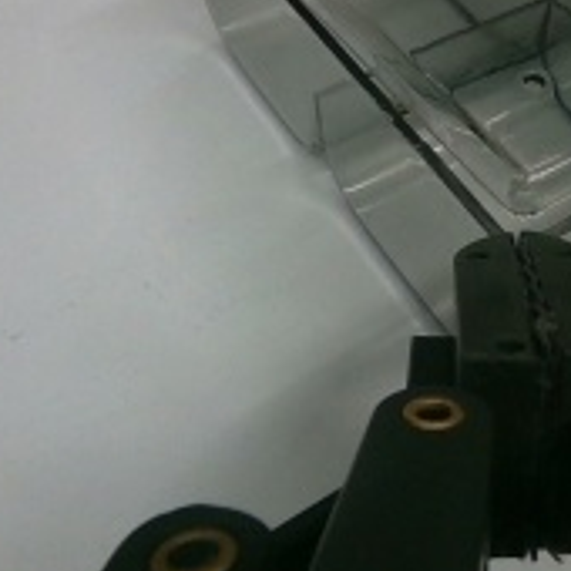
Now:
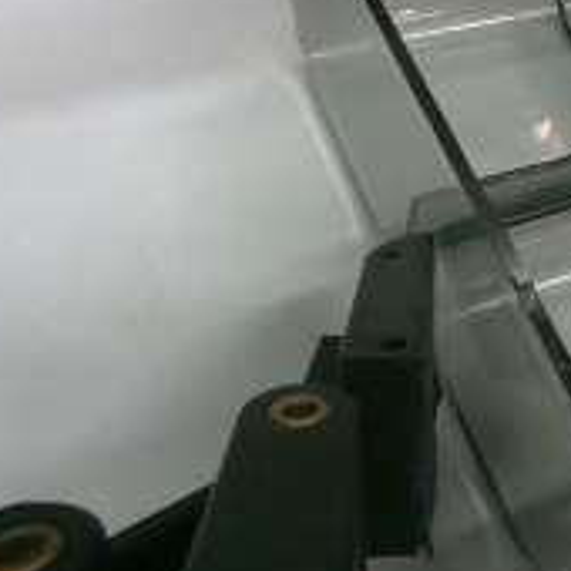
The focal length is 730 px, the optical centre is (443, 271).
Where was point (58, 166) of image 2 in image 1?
[43, 160]
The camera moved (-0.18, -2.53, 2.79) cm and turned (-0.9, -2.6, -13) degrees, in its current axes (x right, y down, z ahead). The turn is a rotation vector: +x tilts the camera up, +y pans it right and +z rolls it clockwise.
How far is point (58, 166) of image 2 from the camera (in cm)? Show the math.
Same point in image 1: (43, 160)
Lens distortion: small
Without the rotation = (43, 160) rotated by (0.9, 2.6, 13) degrees = (119, 69)
Shift in y = 69 - 166 = -97 px
Pixels from centre = 69 - 271 = -202 px
Depth = (focal length * move down - pixels from centre * move ahead) / shift = (730 * (-2.53) - (-202) * 2.79) / (-97) = (-1846.9 - (-563.58)) / (-97) = -1283.32 / (-97) = 13.2 cm
